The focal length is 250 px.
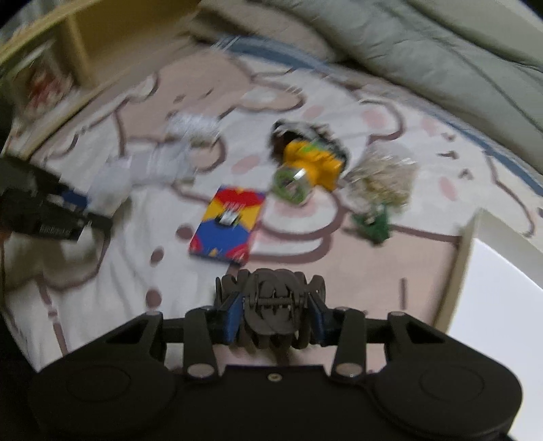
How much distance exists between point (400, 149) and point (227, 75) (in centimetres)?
38.9

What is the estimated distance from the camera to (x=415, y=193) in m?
0.308

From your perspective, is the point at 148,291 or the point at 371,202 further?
the point at 371,202

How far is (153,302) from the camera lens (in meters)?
0.225

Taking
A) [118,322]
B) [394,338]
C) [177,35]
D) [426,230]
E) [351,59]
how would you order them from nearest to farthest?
1. [394,338]
2. [118,322]
3. [426,230]
4. [351,59]
5. [177,35]

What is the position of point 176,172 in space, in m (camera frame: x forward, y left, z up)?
(0.309, 0.133, 0.084)

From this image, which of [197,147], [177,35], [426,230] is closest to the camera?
[426,230]

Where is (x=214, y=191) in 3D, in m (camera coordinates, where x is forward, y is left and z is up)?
(0.307, 0.079, 0.055)

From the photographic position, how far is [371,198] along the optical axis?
0.961 ft

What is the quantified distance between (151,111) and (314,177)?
13.70 inches

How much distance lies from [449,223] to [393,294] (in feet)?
0.474

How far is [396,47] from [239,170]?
1.709 ft

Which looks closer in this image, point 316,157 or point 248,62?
point 316,157

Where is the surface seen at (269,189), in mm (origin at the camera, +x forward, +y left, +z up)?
(312, 9, 57)

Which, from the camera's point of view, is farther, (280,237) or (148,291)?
(280,237)

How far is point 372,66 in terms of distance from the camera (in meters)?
0.507

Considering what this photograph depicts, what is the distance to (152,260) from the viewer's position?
0.809 ft

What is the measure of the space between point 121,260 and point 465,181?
0.492 metres

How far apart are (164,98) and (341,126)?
1.141 ft

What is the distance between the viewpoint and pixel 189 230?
0.274 metres

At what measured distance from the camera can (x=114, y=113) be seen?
0.378 metres

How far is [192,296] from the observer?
0.232 meters

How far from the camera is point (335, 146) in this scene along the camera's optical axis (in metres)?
0.298
